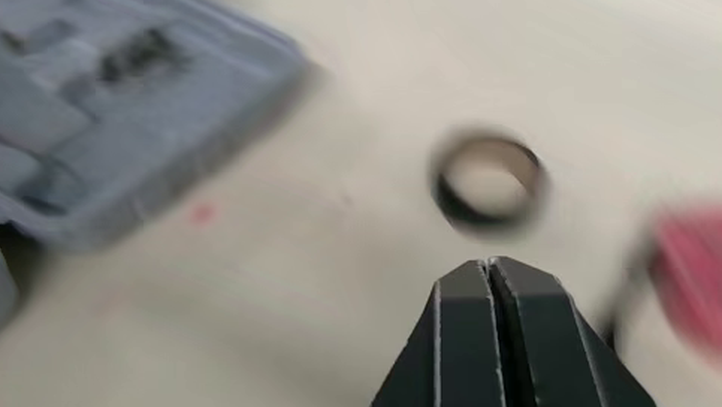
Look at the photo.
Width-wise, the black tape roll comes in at 0.044 meters.
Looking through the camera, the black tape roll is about 0.237 meters away.
